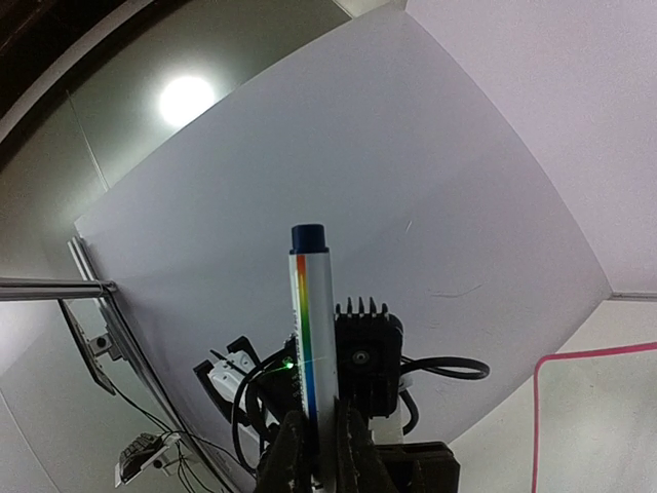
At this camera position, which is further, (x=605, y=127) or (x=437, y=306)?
(x=437, y=306)

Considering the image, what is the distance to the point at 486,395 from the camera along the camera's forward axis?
703mm

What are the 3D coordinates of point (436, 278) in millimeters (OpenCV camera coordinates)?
(251, 69, 736)

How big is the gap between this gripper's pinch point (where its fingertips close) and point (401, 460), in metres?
0.08

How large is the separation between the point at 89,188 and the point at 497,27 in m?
1.46

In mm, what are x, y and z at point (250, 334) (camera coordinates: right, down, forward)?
(-150, 188, 737)

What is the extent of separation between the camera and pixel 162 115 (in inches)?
48.00

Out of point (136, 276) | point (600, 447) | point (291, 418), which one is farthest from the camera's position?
point (136, 276)

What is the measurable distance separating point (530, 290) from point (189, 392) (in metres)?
0.82

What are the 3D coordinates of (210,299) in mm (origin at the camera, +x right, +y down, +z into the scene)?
(-241, 115, 747)

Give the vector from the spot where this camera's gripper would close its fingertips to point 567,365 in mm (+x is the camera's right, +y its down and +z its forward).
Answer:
(238, 64, 181)

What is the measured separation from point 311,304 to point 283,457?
0.04m

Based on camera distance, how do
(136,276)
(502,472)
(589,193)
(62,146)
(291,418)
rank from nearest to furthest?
(291,418)
(502,472)
(589,193)
(136,276)
(62,146)

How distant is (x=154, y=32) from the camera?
1262 mm

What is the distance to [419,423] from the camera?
0.70m

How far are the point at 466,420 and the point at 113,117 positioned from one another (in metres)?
1.61

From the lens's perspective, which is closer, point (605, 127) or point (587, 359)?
point (587, 359)

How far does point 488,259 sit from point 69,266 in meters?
1.46

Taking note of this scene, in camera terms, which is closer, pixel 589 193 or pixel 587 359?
pixel 587 359

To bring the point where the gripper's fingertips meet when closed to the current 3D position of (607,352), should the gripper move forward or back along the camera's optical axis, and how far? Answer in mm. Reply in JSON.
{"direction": "forward", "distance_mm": 136}

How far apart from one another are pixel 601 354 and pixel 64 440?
1650 mm

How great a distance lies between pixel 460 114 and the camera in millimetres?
773

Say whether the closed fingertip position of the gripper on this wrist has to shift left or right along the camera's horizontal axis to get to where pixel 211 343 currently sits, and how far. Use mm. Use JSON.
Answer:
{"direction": "left", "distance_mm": 242}

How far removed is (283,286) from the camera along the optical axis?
745 mm

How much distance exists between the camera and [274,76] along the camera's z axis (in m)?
0.80

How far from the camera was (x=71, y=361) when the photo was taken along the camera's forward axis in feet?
3.46

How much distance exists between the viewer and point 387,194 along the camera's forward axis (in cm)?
75.8
